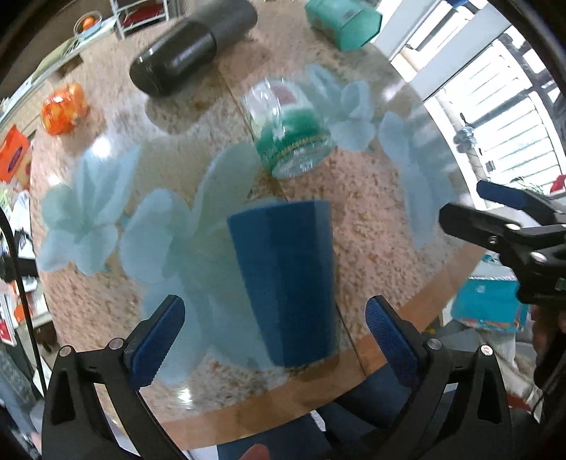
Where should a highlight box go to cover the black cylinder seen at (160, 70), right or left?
Left
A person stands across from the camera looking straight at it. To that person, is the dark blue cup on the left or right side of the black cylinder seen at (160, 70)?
Left
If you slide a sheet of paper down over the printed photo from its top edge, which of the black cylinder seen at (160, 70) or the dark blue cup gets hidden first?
The black cylinder
